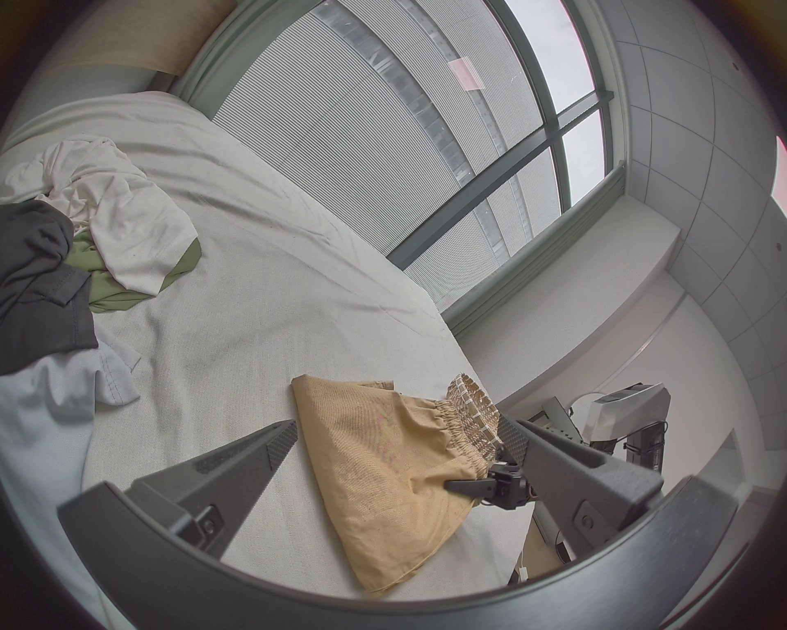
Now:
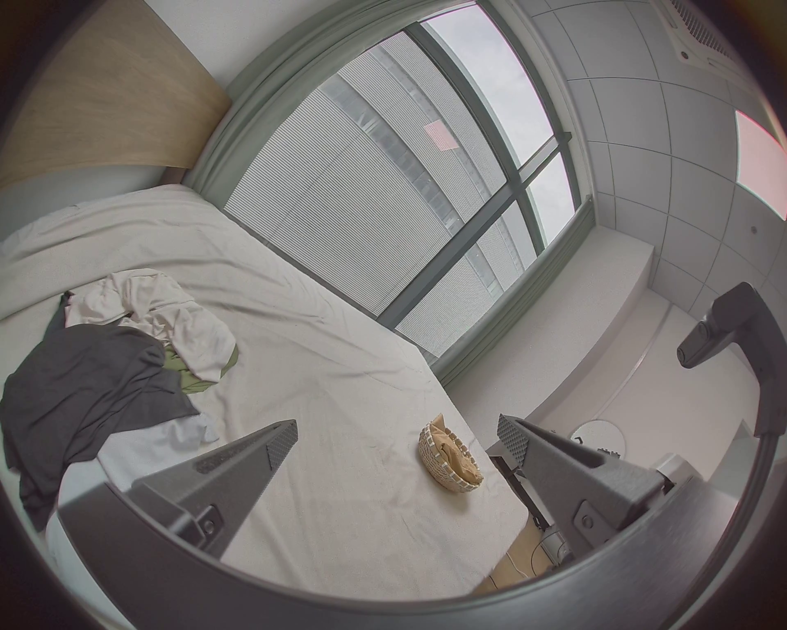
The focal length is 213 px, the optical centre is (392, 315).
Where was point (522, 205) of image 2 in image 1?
[555, 153]
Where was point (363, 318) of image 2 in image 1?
[373, 251]
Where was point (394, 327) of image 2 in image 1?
[402, 270]
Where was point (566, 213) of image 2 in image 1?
[596, 175]
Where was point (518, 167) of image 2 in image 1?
[555, 114]
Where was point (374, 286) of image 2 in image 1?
[386, 218]
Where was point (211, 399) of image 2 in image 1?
[137, 323]
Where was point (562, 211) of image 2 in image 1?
[592, 172]
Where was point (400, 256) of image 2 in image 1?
[419, 187]
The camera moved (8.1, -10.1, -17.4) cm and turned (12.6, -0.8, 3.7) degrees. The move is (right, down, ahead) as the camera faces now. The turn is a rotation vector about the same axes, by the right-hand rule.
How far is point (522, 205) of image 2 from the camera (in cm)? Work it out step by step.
In image 1: (555, 153)
Lens distortion: too large to triangulate
Depth: about 158.0 cm
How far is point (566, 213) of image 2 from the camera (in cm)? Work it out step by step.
In image 1: (596, 175)
Lens distortion: too large to triangulate
Depth: about 184.4 cm
